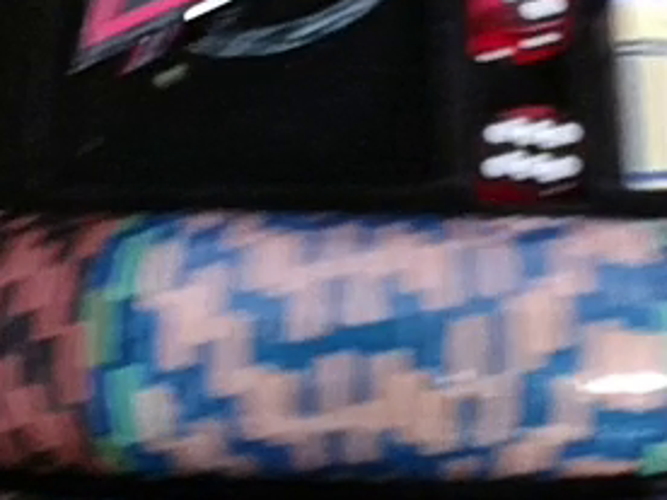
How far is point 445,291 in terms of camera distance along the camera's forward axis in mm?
105

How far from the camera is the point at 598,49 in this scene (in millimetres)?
134

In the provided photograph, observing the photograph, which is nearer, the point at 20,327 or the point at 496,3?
the point at 20,327

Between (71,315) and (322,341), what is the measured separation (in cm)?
3.4

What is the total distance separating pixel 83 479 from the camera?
0.120 m

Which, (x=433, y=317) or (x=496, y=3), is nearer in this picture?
(x=433, y=317)

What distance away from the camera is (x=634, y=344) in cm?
10.2

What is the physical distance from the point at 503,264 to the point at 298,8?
2.61 inches

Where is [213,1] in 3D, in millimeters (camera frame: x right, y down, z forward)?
(-21, -42, 135)

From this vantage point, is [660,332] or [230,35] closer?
[660,332]

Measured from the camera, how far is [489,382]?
103 millimetres

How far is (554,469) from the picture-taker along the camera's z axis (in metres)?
0.109

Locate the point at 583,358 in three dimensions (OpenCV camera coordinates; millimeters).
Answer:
(32, 14, 102)

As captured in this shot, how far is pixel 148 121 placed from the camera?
0.495 feet

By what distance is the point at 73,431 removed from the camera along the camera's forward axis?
0.350 feet

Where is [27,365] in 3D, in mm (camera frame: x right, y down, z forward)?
(-41, 15, 105)

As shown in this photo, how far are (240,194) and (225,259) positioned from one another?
26mm

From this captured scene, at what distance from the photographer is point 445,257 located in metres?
0.108

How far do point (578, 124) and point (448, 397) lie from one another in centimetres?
5.6

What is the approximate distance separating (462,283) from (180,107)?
0.236 ft

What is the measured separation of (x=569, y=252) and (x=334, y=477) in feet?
0.147
